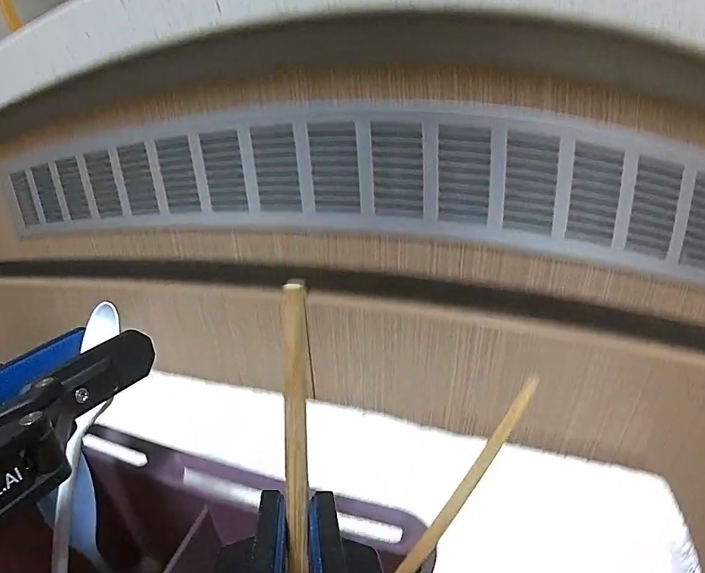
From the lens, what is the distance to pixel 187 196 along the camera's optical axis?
30.9 centimetres

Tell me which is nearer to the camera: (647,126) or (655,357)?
(647,126)

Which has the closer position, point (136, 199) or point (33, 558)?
point (33, 558)

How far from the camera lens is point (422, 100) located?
24.0 centimetres

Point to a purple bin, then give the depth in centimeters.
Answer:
[162, 518], 18.4 centimeters

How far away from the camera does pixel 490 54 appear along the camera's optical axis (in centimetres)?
21.8

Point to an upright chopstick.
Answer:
[294,398]

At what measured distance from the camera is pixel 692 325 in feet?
0.81

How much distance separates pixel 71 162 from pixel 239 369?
0.23 m

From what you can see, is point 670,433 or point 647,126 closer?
point 647,126

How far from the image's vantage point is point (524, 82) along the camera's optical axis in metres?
0.22

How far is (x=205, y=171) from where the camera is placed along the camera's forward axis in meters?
0.30

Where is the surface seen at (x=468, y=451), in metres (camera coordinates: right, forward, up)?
(0.085, 0.312, -0.115)

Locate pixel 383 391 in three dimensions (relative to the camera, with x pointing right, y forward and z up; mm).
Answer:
(24, 343, -78)

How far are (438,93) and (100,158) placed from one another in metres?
0.25

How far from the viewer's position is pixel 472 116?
236 millimetres

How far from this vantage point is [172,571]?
144 millimetres

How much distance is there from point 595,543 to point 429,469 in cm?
12.9

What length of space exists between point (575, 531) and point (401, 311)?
0.19m
